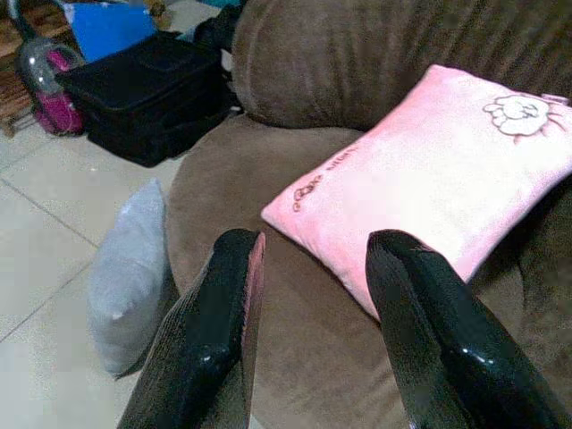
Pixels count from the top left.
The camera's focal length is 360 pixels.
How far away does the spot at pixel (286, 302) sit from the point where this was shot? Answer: 48.0 centimetres
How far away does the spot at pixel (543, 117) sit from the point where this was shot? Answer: 44.4 centimetres
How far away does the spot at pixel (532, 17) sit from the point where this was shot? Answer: 51.4 centimetres
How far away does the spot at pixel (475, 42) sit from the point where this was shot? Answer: 56.3 centimetres
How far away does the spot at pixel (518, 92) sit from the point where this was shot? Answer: 49.3 centimetres
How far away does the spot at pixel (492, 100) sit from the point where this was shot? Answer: 48.3 centimetres
